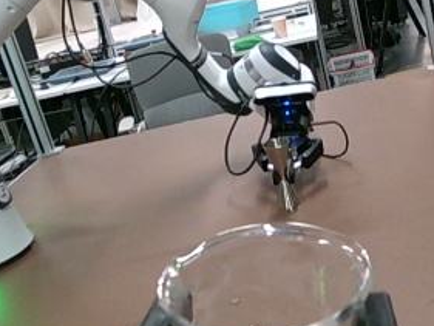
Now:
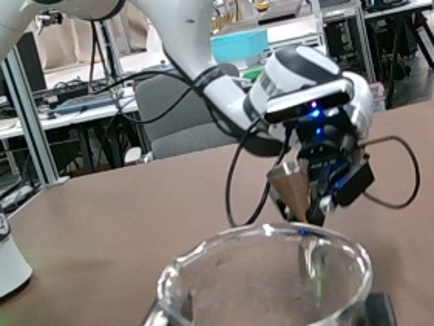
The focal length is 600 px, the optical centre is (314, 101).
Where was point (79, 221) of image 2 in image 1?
[76, 189]
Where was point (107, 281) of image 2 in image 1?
[105, 245]
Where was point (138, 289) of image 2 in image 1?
[136, 253]
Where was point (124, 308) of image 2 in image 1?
[123, 271]
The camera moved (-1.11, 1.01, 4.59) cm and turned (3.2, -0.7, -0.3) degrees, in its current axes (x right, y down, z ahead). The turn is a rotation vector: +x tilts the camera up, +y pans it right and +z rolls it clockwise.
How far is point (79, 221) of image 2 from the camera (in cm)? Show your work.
Match in image 1: (76, 189)
Lens distortion: small
Without the rotation = (76, 189) rotated by (-3.2, 0.7, 0.3) degrees = (82, 222)
Parallax in x = 82 - 79 = 3 px, too small to triangulate
Depth by eye ~ 130.5 cm
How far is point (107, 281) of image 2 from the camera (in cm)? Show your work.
Match in image 1: (105, 245)
Lens distortion: small
Without the rotation = (105, 245) rotated by (-3.2, 0.7, 0.3) degrees = (109, 279)
Parallax in x = 109 - 107 = 2 px, too small to triangulate
Depth by eye ~ 99.0 cm
